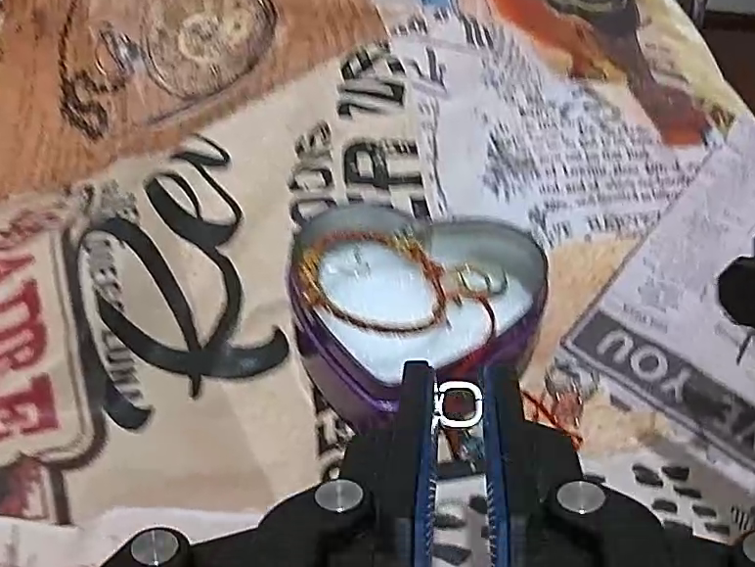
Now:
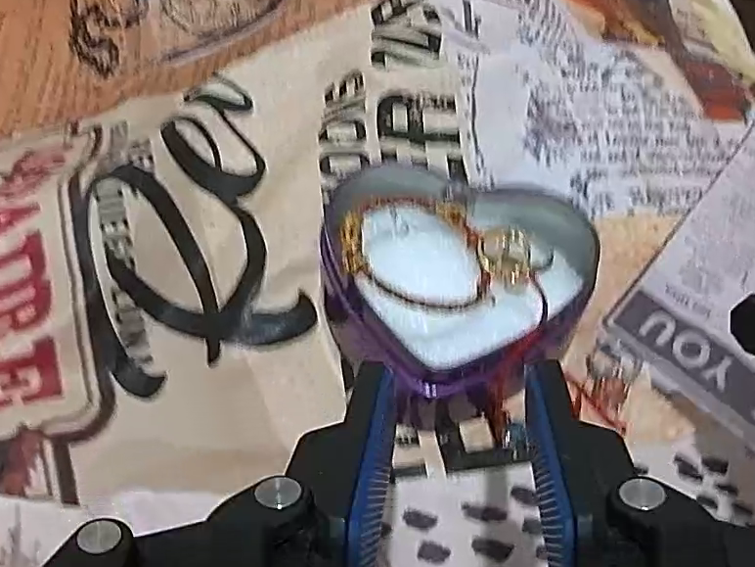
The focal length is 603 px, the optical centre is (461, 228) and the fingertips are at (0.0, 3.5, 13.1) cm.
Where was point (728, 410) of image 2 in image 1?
[686, 420]
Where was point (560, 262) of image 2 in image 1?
[514, 286]
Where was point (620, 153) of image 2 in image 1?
[578, 183]
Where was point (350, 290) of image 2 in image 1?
[314, 322]
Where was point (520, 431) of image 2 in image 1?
[477, 445]
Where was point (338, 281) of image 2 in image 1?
[304, 315]
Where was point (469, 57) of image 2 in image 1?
[431, 103]
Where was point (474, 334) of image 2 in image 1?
[430, 354]
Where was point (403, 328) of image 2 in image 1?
[362, 353]
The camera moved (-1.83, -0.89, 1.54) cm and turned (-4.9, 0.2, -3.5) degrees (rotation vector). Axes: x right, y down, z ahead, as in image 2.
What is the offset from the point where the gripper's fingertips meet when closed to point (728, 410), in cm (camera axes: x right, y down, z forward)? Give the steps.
Match in image 1: (686, 420)
Lens distortion: too large to triangulate
Depth ≈ 20.6 cm
Right of the camera ≈ 10.1 cm
Down from the camera ≈ 6.9 cm
From the fingertips = (right, down, depth) - fingertips = (10.1, 6.9, 20.6) - (0.0, 3.5, 13.1) = (10.1, 3.4, 7.5) cm
Is that point where the fingertips would close? no
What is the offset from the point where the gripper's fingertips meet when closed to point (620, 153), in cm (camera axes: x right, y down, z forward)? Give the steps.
Match in image 1: (578, 183)
Lens distortion: too large to triangulate
Depth ≈ 30.4 cm
Right of the camera ≈ 8.2 cm
Down from the camera ≈ -3.9 cm
From the fingertips = (right, down, depth) - fingertips = (8.2, -3.9, 30.4) - (0.0, 3.5, 13.1) = (8.2, -7.4, 17.3) cm
Is that point where the fingertips would close? no
